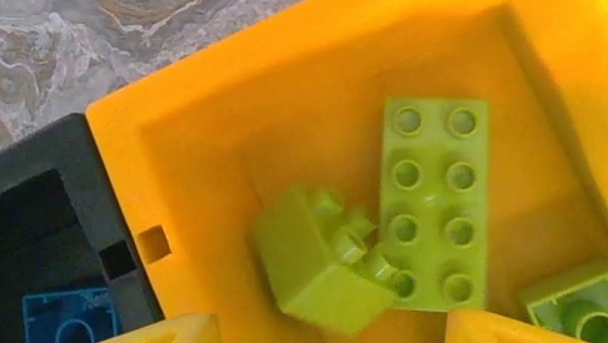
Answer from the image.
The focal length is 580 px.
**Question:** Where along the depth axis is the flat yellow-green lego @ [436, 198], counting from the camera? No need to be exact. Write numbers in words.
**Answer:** Seven inches.

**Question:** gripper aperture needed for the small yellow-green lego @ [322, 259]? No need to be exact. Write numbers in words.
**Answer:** One inch.

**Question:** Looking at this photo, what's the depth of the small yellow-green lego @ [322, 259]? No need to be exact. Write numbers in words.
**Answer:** Six inches.

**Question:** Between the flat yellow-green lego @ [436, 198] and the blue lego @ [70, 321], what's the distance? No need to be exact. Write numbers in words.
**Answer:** Five inches.

